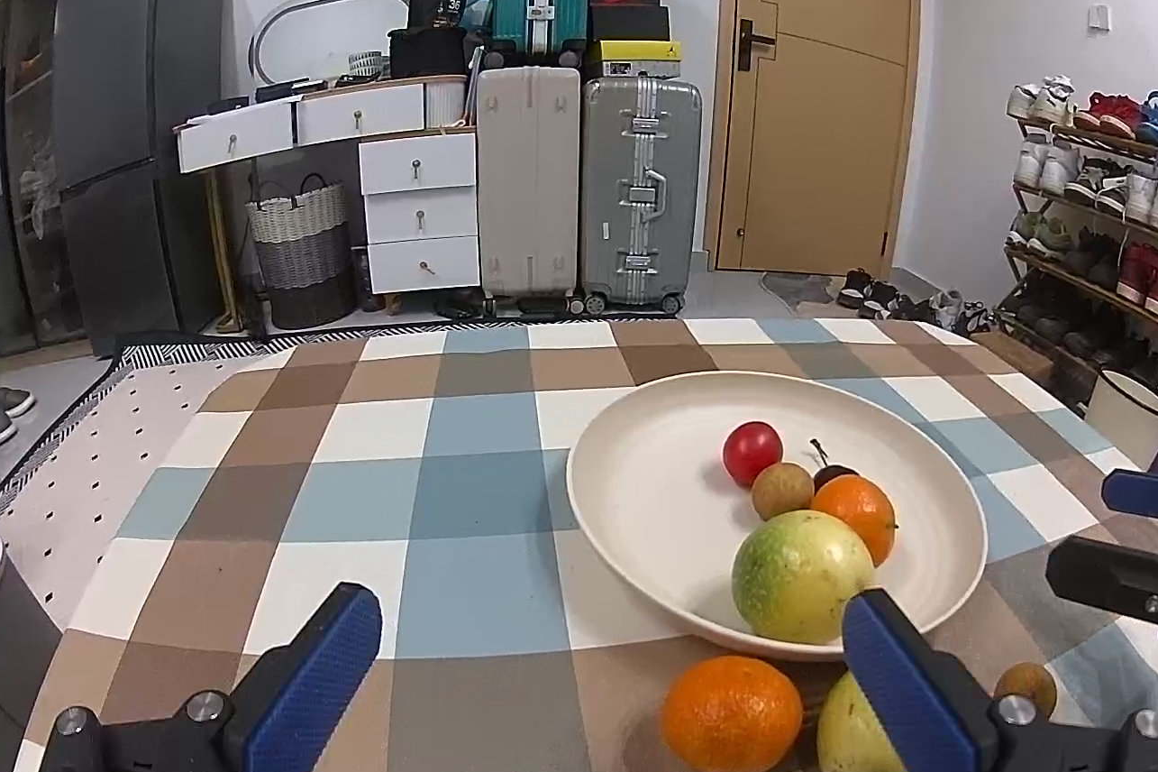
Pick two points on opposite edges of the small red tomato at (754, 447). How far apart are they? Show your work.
Real size ~ 3.0 cm
Opposite edges: (728, 471), (774, 430)
Apparent size = sqrt((774 - 728)**2 + (471 - 430)**2) = 62 px
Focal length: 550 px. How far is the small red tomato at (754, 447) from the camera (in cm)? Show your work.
Distance from the camera = focal length * real size / apparent size = 550 * 3.0 / 62 = 26.6 cm
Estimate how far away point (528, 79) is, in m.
1.299
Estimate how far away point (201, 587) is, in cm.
18.5
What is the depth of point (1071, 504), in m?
0.257
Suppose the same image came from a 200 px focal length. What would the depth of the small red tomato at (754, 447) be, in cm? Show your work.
Distance from the camera = focal length * real size / apparent size = 200 * 3.0 / 62 = 9.7 cm
